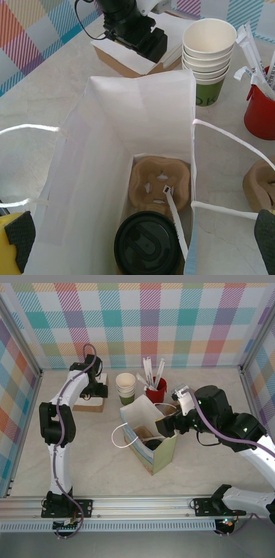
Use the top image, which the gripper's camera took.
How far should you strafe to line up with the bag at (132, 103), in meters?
left 0.012
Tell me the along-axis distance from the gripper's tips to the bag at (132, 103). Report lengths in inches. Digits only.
7.5
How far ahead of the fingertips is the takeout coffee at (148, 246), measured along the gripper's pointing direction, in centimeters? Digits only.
12.6
